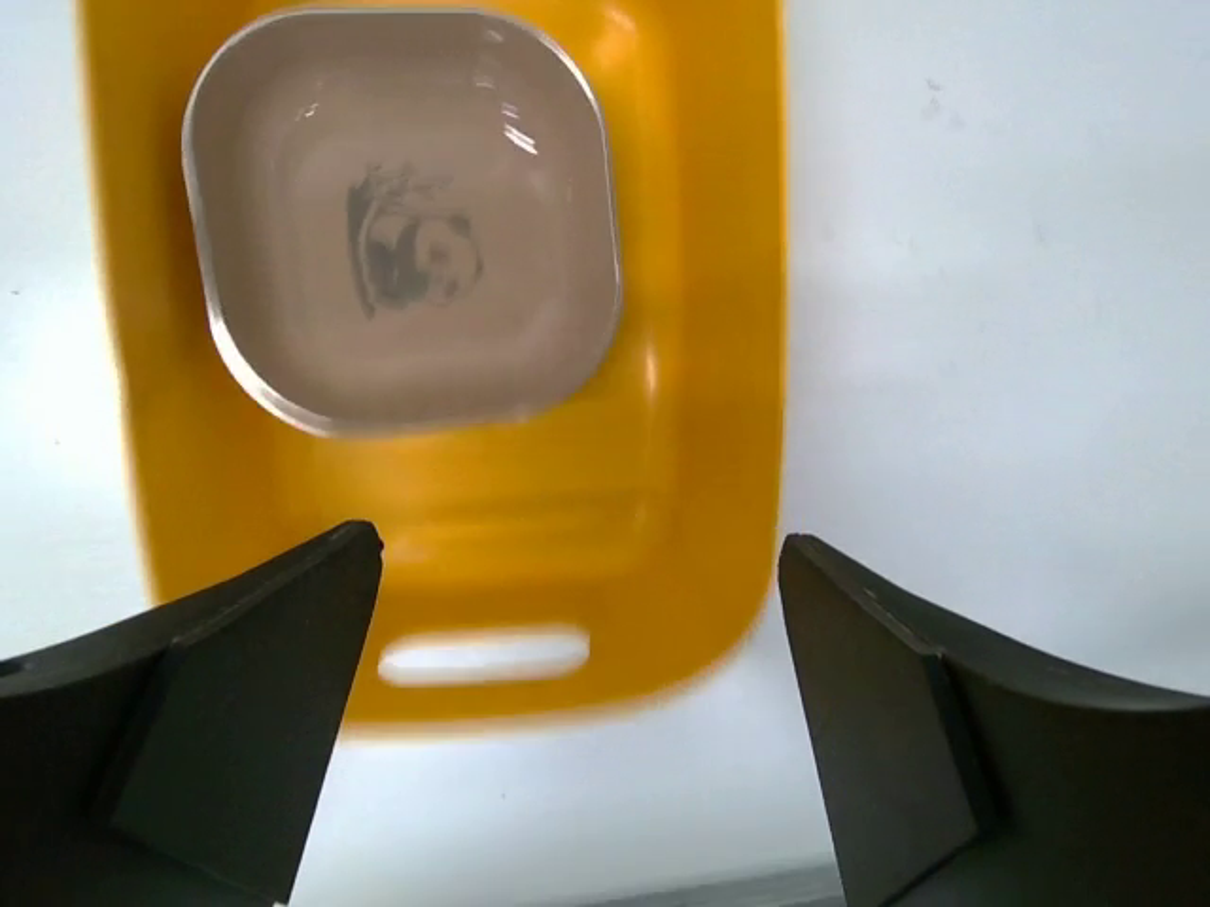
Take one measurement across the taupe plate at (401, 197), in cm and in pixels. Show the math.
True size ≈ 14.4 cm
Opposite edges: (197, 236), (611, 193)
Size in pixels = √((611 - 197)² + (236 - 193)²) = 416 px
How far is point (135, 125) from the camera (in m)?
0.230
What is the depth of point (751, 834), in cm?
40.4
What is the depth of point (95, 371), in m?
0.323
